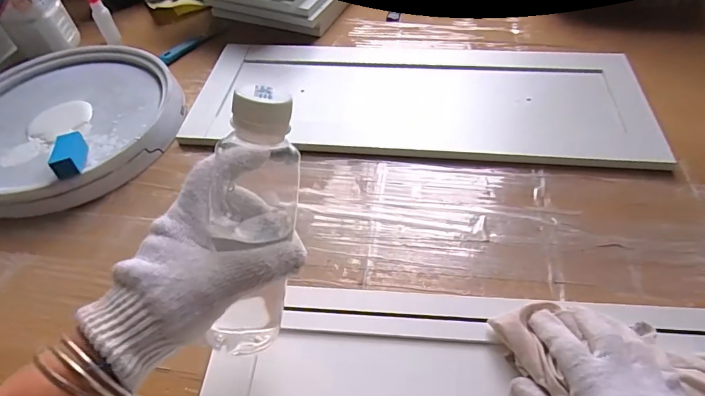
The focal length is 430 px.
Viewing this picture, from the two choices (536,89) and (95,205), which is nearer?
(95,205)

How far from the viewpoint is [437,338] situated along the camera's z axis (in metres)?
0.383

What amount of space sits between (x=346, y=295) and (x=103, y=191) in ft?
1.045

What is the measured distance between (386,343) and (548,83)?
0.428m

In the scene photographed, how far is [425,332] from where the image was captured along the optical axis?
15.26 inches

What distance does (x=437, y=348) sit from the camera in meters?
0.380

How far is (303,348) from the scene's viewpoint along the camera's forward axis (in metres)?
0.381

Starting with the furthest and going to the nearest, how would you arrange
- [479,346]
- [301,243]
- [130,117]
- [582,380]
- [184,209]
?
[130,117] → [301,243] → [479,346] → [582,380] → [184,209]

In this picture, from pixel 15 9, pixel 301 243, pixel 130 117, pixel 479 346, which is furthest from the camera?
pixel 15 9

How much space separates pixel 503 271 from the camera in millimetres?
424

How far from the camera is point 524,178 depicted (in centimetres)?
49.7

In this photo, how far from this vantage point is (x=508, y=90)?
23.37 inches

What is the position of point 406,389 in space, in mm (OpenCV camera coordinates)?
(47, 168, 375)

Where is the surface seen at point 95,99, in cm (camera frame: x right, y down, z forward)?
(-36.4, -14.0, 60.4)

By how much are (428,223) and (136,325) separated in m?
0.309

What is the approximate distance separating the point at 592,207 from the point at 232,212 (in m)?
0.395

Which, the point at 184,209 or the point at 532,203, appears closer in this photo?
the point at 184,209

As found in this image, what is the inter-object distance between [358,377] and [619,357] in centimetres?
20.6

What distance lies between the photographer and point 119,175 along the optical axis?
0.510 metres

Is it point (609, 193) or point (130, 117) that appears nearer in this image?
point (609, 193)

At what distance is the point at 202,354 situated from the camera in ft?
1.237

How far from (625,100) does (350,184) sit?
1.278ft

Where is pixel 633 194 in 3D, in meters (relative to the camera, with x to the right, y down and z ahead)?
(0.315, -0.004, 0.478)
